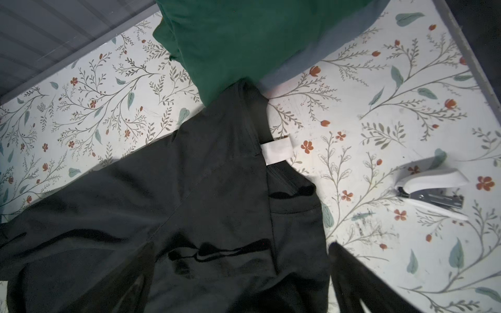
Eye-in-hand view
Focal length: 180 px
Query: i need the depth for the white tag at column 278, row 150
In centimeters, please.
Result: 25.8 cm.
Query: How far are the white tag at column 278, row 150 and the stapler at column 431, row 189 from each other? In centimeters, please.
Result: Somewhere around 17.8 cm.
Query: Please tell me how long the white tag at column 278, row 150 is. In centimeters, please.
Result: About 4.4 cm.
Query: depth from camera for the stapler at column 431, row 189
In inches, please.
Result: Close to 7.8 in.
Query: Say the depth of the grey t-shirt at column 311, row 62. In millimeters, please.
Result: Somewhere near 231 mm.
